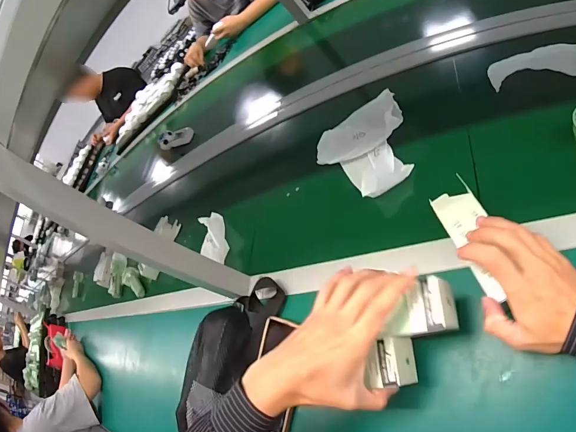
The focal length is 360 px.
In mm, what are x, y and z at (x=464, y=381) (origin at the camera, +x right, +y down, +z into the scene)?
(178, 178, 319)

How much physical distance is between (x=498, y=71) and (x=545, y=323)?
37.1 cm

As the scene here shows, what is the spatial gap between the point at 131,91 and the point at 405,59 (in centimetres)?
214.4

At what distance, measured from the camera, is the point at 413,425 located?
0.337 m

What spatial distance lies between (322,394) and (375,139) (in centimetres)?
37.8

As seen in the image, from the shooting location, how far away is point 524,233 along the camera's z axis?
273 millimetres

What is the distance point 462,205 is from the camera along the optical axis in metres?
0.354

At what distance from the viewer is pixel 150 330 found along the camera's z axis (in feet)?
2.699

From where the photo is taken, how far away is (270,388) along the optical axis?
0.306 meters

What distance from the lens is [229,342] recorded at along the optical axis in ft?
1.636

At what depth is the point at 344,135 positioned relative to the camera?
565 mm

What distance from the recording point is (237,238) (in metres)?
0.729

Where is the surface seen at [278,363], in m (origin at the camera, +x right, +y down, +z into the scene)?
(-0.015, 0.135, 0.317)

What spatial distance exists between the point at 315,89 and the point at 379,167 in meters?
0.364

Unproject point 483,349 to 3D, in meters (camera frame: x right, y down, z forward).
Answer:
(0.197, 0.141, 0.316)

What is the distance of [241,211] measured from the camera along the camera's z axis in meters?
0.730
